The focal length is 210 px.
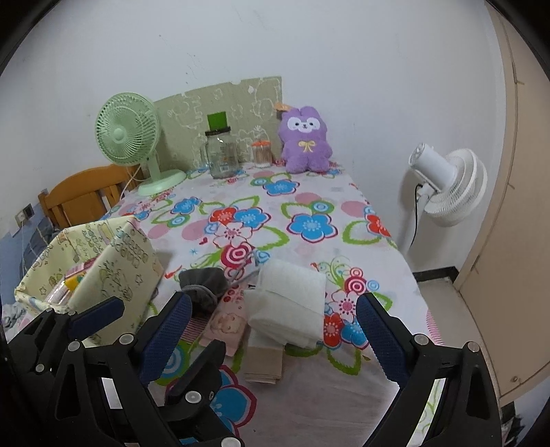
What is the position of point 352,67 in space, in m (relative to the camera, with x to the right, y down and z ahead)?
(0.249, -0.528, 0.473)

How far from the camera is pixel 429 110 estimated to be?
508mm

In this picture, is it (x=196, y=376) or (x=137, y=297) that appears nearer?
(x=196, y=376)

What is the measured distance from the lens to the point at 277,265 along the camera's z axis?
0.675ft

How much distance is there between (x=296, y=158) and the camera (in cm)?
52.7

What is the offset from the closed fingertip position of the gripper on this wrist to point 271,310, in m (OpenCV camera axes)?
(-0.002, 0.023, 0.033)

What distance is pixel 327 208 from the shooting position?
0.38 m

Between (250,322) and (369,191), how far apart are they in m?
0.72

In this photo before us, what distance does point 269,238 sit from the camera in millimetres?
324

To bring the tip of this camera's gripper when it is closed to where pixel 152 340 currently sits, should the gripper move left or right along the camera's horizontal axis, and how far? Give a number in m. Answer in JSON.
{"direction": "left", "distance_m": 0.051}

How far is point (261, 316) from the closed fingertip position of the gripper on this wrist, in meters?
0.04

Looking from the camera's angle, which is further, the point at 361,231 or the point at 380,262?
the point at 361,231

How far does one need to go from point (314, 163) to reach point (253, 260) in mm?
355

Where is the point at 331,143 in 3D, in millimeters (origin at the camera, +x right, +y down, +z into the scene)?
(192, -304, 635)

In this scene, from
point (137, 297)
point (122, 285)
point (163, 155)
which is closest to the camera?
point (122, 285)

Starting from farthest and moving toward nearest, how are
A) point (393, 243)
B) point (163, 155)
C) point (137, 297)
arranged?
point (163, 155) → point (393, 243) → point (137, 297)

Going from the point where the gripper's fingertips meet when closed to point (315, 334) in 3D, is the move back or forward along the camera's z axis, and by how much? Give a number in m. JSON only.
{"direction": "forward", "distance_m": 0.044}

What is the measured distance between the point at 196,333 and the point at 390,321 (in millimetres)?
192

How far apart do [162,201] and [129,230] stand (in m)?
0.33

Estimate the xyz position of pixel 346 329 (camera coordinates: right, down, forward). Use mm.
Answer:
(74, 94, 189)

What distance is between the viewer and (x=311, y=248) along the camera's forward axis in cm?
29.5

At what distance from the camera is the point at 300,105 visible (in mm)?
568

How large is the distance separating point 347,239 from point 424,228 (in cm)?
79.7

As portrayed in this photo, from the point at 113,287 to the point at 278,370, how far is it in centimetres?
18.1

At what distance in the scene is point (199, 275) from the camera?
0.22 m

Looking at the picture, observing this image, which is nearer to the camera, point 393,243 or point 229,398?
point 229,398

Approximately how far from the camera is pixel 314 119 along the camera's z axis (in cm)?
53.2
